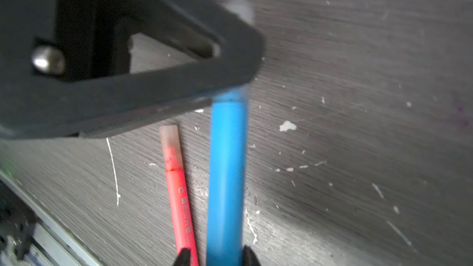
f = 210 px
How far ahead, along the approach direction, is the pink pen @ (180, 209) from the gripper fingers?

63 millimeters.

By how much, and which way, is the pink pen @ (180, 209) off to the side of the gripper?

Left 29 millimeters.

